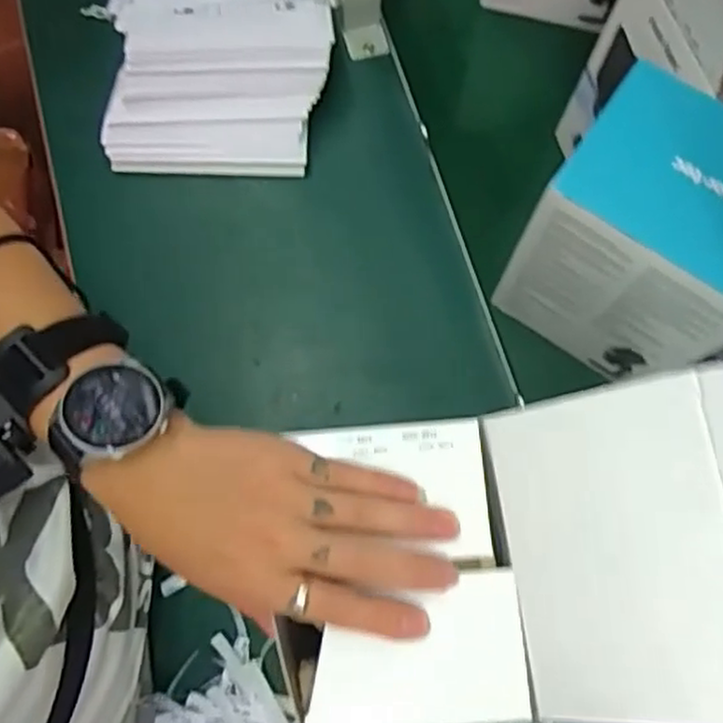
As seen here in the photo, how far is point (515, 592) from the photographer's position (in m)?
0.367

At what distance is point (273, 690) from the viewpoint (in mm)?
572

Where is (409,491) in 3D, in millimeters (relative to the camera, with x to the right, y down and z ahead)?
(25, 66, 370)

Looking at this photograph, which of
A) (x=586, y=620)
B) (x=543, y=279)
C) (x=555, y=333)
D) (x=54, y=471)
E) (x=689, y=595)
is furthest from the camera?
(x=555, y=333)

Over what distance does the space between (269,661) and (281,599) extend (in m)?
0.256

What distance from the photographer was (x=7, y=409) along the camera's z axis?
1.200ft

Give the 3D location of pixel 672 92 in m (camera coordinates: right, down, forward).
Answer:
(0.192, -0.166, 0.425)

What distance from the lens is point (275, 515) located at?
347mm

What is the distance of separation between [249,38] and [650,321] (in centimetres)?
43.4

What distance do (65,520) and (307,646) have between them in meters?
0.149

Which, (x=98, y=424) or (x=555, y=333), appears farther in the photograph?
(x=555, y=333)

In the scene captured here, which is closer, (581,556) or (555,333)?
(581,556)

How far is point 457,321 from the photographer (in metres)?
0.674

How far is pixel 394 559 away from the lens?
0.361 meters

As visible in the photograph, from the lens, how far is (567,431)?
35.3cm

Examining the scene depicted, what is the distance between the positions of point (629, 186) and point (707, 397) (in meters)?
0.174

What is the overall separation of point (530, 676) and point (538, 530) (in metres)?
0.069

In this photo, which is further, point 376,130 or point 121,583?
point 376,130

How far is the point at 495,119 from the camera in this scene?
2.952 feet

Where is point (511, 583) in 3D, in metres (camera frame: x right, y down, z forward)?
(0.076, 0.111, 0.367)

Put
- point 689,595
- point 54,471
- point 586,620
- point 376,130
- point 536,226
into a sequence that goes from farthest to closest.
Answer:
point 376,130 → point 536,226 → point 54,471 → point 586,620 → point 689,595

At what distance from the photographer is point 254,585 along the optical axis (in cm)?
34.8

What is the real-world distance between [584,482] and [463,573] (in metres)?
0.077
